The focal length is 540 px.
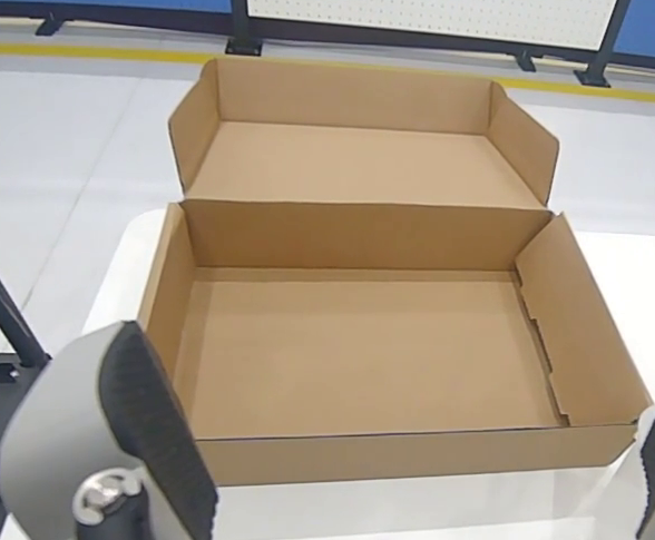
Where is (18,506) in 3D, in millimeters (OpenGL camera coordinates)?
(-49, -37, -83)

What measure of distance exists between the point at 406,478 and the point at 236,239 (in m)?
0.245

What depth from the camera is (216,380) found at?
40.8 centimetres

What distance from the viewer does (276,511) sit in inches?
12.78

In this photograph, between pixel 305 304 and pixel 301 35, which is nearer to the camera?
pixel 305 304

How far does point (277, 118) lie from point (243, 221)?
0.206 metres

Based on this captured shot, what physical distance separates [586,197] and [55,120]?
167.3 centimetres

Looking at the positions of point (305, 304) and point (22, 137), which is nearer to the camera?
point (305, 304)

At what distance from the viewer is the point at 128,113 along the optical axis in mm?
1822

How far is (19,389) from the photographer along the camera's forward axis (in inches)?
22.60

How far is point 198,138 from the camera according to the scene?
52.1cm

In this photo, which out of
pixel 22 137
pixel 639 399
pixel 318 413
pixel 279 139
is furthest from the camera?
pixel 22 137

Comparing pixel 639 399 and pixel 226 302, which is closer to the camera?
pixel 639 399

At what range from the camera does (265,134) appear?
23.34 inches

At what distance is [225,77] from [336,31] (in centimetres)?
169.6

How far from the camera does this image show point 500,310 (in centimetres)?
46.9

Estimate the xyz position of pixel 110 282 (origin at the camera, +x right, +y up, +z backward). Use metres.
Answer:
(-0.183, -0.011, -0.471)

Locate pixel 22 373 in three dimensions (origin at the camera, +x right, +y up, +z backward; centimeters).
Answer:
(-33.0, -11.2, -59.4)

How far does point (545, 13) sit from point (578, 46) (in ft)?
0.695

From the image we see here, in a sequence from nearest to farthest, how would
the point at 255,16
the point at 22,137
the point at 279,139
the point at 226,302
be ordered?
1. the point at 226,302
2. the point at 279,139
3. the point at 22,137
4. the point at 255,16

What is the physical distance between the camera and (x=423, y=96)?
623 mm

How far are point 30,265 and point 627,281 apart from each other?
128.1cm

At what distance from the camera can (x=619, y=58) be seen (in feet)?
7.117
